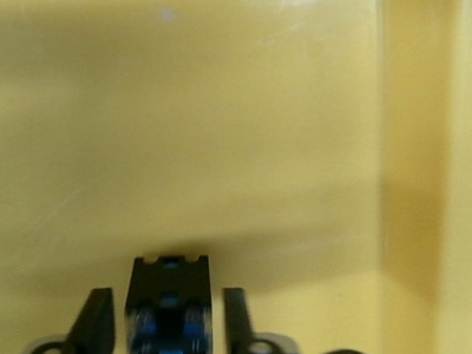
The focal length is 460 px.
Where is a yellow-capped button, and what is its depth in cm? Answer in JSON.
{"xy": [168, 320], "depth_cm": 15.0}
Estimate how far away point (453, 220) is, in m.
0.15
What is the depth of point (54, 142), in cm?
16.6
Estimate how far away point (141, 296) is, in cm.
15.6
